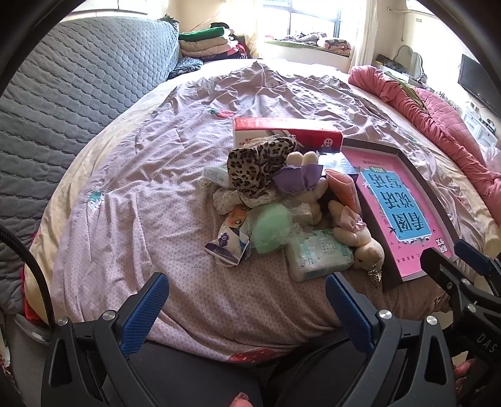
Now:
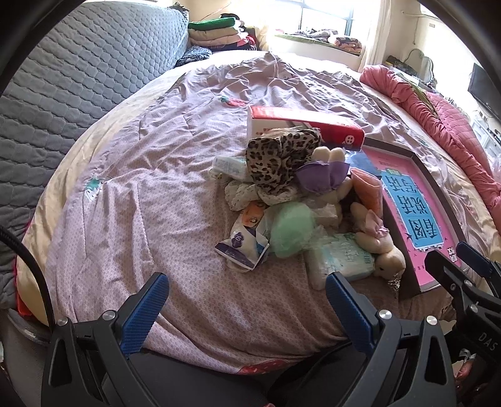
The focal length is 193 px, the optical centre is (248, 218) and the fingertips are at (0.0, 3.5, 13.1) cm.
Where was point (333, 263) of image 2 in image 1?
[310, 256]
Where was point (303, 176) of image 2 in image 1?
[279, 180]
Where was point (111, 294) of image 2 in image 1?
[114, 292]
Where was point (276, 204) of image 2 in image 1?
[257, 206]
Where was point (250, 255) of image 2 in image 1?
[234, 252]
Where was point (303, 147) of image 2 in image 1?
[279, 153]
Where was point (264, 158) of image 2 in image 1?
[244, 166]
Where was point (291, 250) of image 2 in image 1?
[270, 246]
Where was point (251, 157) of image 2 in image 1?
[231, 166]
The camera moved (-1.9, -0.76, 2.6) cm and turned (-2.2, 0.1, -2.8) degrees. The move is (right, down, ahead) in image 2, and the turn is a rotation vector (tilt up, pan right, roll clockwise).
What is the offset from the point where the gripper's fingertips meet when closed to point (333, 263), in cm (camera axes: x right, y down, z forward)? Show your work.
Match in image 1: (310, 256)
Lens distortion: too large to triangulate
Depth by eye ≈ 17.1 cm
Right of the camera ≈ 8.3 cm
Down from the camera ≈ 4.4 cm
From the fingertips = (right, down, depth) − fingertips = (8.3, 4.4, 17.1) − (0.0, 3.5, 13.1) = (8.3, 0.9, 4.0) cm
Between the fingers? no
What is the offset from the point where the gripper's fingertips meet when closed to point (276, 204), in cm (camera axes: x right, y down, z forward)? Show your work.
Match in image 1: (257, 206)
Lens distortion: small
Corrected for the turn = (257, 206) rotated by (2.2, -0.1, 2.8) degrees = (257, 199)
Disparity in x = 257 − 276 = -19 px
Pixels from centre = 257 − 248 = 9 px
Depth = (focal length × move right − pixels from centre × move ahead) ÷ disparity = (193 × (-1.9) − 9 × 2.6) ÷ (-19) = (-366.7 − 23.4) ÷ (-19) = -390.1 ÷ (-19) = 20.5 cm
Right of the camera = (x − centre x) × depth ÷ focal length = (276 − 248) × 20.5 ÷ 193 = 3.0 cm
Down from the camera = (y − centre y) × depth ÷ focal length = (204 − 218) × 20.5 ÷ 193 = -1.5 cm
From the fingertips = (right, down, depth) − fingertips = (3.0, -1.5, 20.5) − (0.0, 3.5, 13.1) = (3.0, -5.0, 7.4) cm
Between the fingers? no
